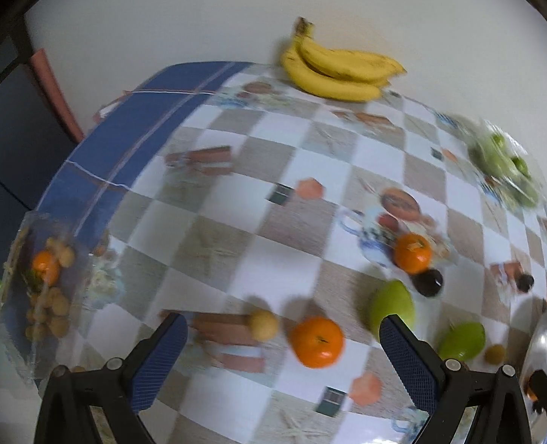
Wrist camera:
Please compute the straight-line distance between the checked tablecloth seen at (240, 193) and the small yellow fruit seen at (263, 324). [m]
About 0.139 meters.

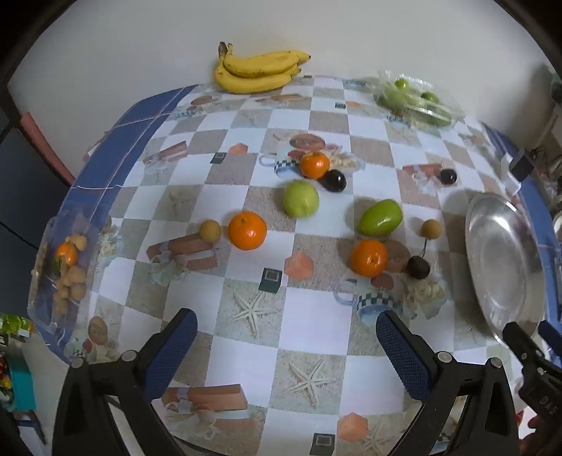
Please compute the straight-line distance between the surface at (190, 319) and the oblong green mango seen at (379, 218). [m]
About 0.195 meters.

